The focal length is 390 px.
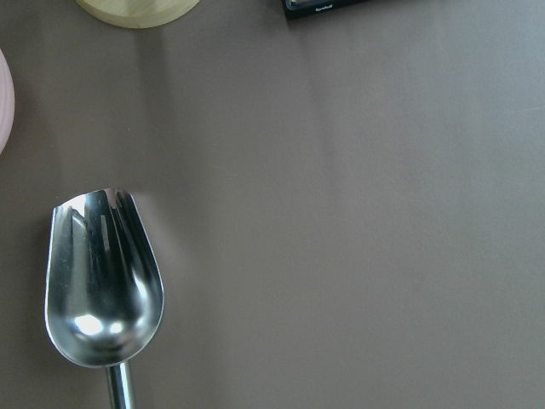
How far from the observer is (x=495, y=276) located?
1.167 ft

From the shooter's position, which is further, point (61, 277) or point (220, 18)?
point (220, 18)

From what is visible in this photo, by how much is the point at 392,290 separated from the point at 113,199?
260mm

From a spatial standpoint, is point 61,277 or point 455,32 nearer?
point 61,277

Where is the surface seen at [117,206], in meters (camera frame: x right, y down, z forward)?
(-0.135, 0.003, 0.341)

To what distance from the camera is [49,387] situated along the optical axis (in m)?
0.35

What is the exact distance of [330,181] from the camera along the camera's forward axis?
35.7 centimetres

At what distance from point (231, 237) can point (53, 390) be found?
0.21 metres

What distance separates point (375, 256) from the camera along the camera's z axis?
0.36m

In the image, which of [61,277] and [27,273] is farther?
[27,273]

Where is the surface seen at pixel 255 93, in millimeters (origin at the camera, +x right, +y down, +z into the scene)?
(-17, -100, 359)

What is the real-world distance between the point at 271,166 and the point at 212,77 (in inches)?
3.82

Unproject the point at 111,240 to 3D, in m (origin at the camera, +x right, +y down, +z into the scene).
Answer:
(-0.139, 0.032, 0.336)

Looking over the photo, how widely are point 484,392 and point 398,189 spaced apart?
198 mm

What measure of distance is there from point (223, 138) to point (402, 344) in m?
0.25

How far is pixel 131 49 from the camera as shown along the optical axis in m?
0.36

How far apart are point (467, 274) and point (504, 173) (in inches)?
3.87

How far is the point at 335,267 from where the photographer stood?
35.5 centimetres

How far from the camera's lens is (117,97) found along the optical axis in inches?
14.10

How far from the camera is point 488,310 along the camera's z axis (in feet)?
1.16

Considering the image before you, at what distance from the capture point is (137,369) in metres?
0.35
